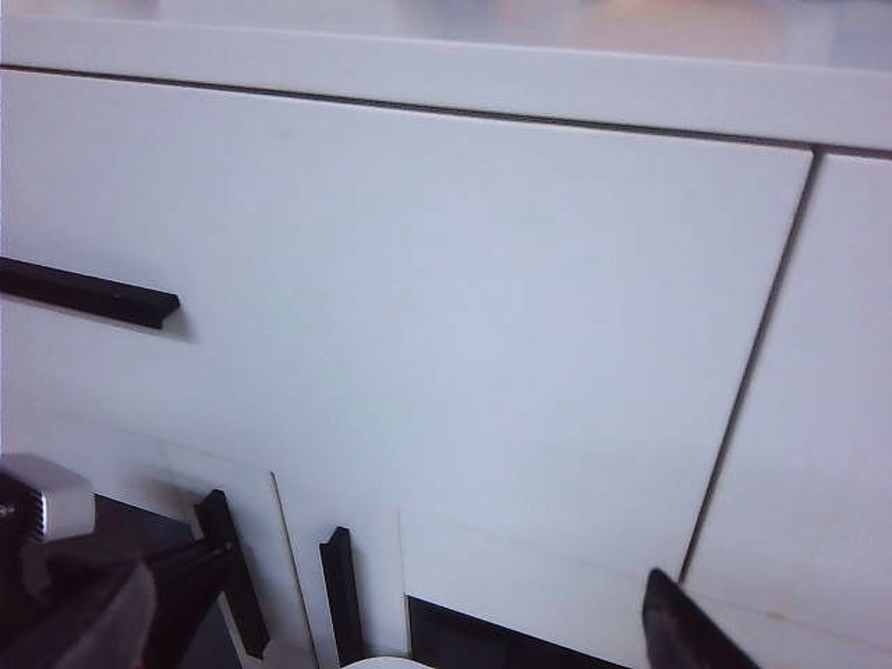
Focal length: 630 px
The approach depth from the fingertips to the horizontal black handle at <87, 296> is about 0.173 meters.
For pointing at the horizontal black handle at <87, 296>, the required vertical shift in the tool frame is down.
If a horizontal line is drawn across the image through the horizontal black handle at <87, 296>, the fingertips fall below it.
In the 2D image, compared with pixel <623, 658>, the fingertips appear higher.
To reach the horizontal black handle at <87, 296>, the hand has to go left.
